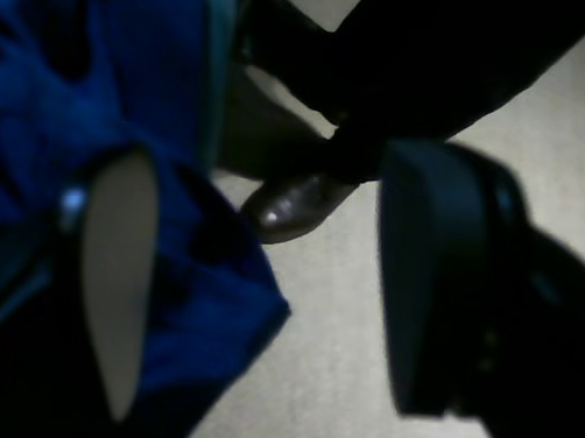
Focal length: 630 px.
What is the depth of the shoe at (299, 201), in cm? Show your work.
True span ≈ 9.0 cm
Opposite edges: (284, 179), (317, 226)
Apparent span = √((317 − 284)² + (226 − 179)²) = 57 px
Depth = focal length × true span ÷ apparent span = 630 × 9.0 ÷ 57 = 99.5 cm
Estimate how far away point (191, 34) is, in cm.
21.9
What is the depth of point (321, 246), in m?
1.019
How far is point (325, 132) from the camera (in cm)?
101.4
